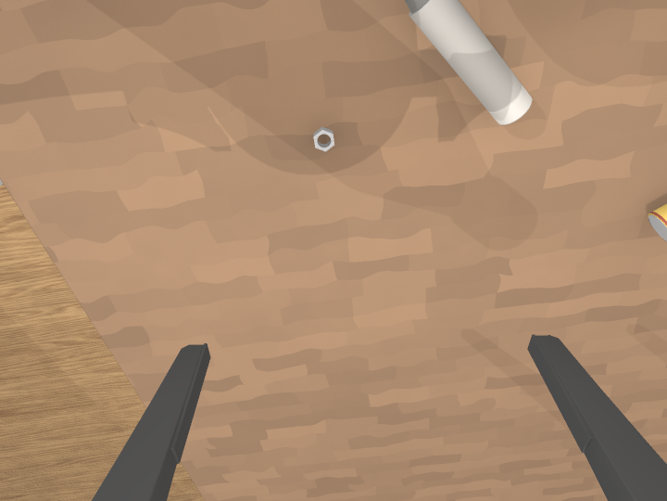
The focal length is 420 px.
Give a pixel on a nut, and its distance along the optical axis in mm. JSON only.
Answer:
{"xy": [328, 144], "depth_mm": 210}

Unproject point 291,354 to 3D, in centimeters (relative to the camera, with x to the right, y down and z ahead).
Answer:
(-2.9, 7.2, 29.5)

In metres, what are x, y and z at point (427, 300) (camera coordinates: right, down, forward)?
(0.061, 0.032, 0.273)

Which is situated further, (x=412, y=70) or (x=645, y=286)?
(x=645, y=286)

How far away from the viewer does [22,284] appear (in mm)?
1088

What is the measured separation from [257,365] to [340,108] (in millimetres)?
186

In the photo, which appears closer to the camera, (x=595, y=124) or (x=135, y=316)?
(x=595, y=124)

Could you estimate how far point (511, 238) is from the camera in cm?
25.0

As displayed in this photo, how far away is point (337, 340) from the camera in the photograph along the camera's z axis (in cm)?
28.9

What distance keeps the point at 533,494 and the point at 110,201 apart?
460 millimetres

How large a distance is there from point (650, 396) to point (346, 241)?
0.29m

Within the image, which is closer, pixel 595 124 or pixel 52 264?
pixel 595 124

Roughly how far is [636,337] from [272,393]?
0.27 m

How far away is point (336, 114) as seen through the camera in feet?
0.67

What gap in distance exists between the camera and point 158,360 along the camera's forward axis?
0.956 ft

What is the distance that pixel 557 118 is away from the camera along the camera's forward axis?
211mm

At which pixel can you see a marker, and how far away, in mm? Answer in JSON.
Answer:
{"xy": [471, 57], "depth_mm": 177}

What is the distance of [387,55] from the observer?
7.51 inches

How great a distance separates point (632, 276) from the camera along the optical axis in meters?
0.27
